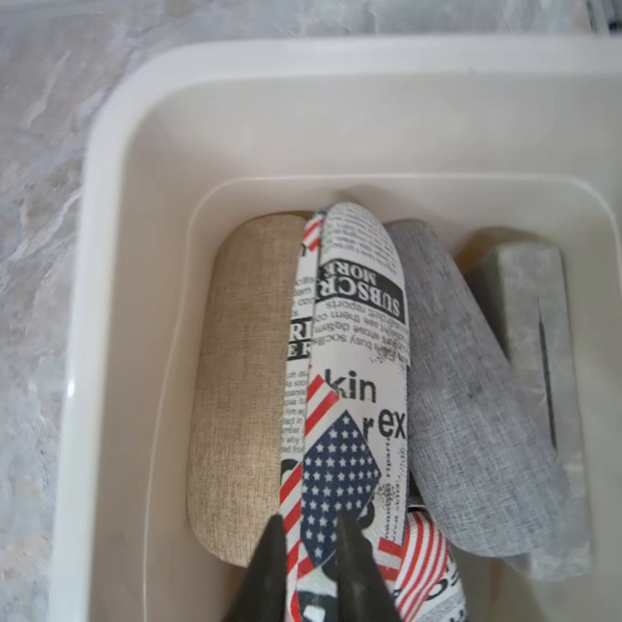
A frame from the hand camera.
If this picture were projected onto a translucent screen, which side would the grey case near 471,403 be on for someone watching from behind it: left or right? left
Rotating the image by a half turn, which half holds the stone-grey case near 536,333, right or left? left
